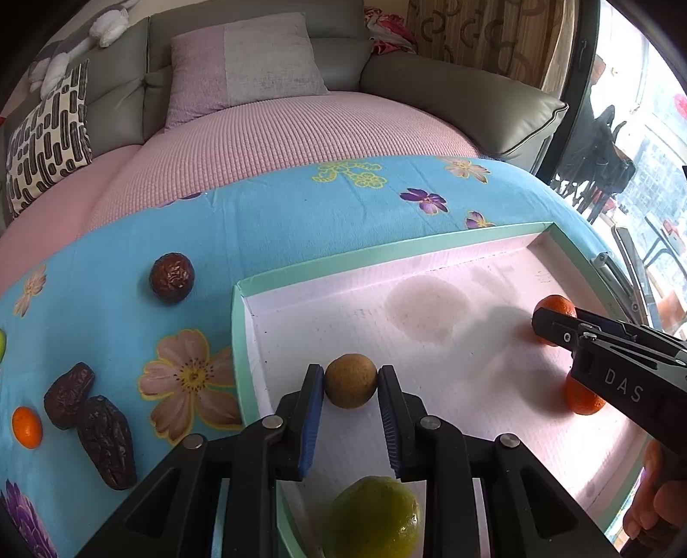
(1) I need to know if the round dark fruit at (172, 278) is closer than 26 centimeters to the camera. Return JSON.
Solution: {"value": true}
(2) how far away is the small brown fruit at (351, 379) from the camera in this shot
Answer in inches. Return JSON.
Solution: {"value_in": 4}
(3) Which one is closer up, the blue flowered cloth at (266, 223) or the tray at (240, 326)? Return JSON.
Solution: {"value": "tray"}
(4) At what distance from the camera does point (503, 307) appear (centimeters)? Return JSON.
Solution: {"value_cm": 17}
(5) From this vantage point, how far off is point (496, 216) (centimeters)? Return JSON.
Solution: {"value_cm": 25}
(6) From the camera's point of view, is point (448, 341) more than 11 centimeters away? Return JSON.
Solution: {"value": true}
